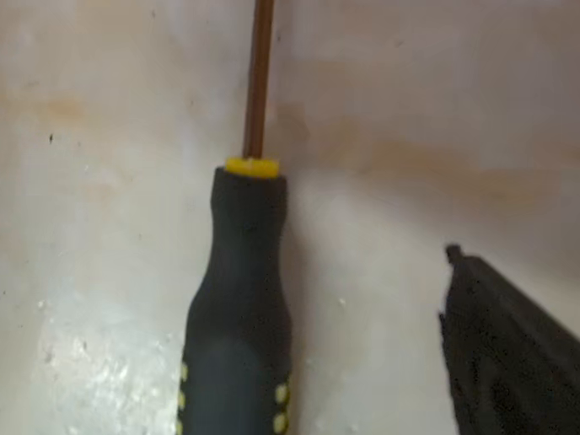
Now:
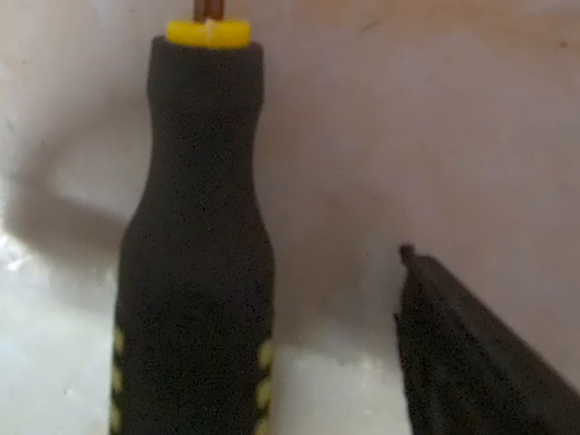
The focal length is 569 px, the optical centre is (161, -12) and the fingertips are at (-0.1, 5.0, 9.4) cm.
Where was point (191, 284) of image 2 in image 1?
[232, 343]
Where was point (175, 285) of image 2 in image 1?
[222, 343]
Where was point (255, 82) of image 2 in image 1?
[281, 202]
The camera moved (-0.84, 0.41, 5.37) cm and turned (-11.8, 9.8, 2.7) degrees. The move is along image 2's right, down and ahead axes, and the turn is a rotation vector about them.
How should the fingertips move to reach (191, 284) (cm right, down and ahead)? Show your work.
Match in image 1: (232, 343)
Lens distortion: small, but non-square pixels can throw off triangulation
Estimated depth: about 8.3 cm
Right of the camera: about 0.4 cm
Down from the camera: about 4.0 cm
From the fingertips = (right, down, depth) - fingertips = (0.4, 4.0, 8.3) - (-0.1, 5.0, 9.4) = (0.5, -1.0, -1.1) cm
Between the fingers? maybe
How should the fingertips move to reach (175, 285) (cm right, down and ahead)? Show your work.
Match in image 1: (222, 343)
Lens distortion: small, but non-square pixels can throw off triangulation
Estimated depth: about 8.3 cm
Right of the camera: about 0.2 cm
Down from the camera: about 4.1 cm
From the fingertips = (right, down, depth) - fingertips = (0.2, 4.1, 8.3) - (-0.1, 5.0, 9.4) = (0.3, -0.9, -1.1) cm
Between the fingers? maybe
